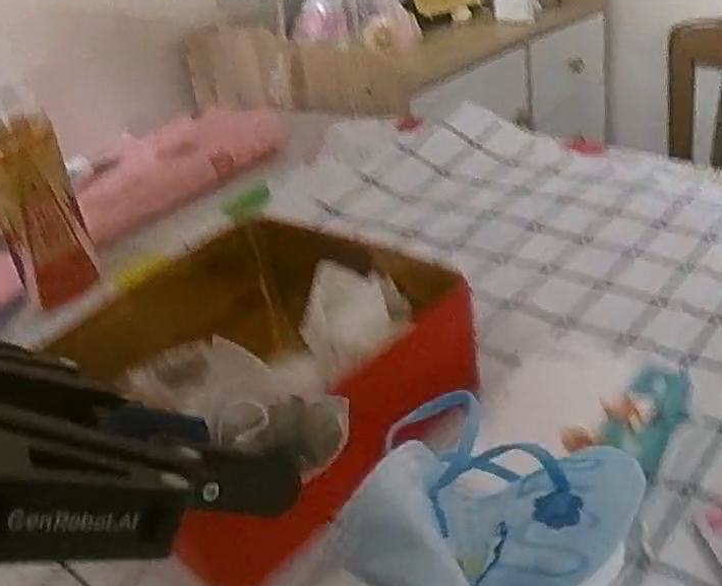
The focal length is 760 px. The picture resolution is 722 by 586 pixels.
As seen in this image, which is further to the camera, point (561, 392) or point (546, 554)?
point (561, 392)

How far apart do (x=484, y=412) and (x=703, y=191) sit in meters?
0.32

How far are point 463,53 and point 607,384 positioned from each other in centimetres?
67.1

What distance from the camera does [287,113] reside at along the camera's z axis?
0.86 m

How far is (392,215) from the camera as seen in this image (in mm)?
577

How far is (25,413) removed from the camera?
154 millimetres

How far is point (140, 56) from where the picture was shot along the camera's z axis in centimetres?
91.9

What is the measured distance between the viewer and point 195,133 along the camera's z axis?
79.0cm

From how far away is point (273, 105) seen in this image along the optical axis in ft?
2.85

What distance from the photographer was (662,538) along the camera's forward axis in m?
0.28

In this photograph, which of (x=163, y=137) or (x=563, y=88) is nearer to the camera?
(x=163, y=137)

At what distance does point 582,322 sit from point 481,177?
222 millimetres

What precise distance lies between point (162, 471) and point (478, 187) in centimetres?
47.3

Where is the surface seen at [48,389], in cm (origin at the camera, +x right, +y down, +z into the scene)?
(-9.2, 2.3, 20.8)

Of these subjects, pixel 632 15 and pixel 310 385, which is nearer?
pixel 310 385

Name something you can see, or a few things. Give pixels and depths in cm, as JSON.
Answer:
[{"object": "mask", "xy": [513, 517], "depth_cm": 14.2}]

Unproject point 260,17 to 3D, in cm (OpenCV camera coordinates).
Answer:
(-13.1, -33.8, 88.0)

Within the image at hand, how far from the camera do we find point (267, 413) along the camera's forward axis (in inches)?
8.88
